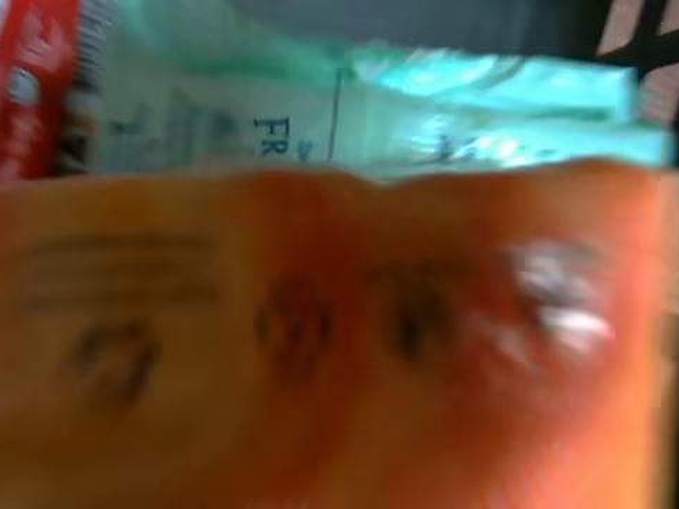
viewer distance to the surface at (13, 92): 11 centimetres
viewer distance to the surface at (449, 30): 16 centimetres
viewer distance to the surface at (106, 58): 12 centimetres
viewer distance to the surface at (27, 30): 11 centimetres
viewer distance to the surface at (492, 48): 16 centimetres
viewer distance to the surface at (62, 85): 11 centimetres
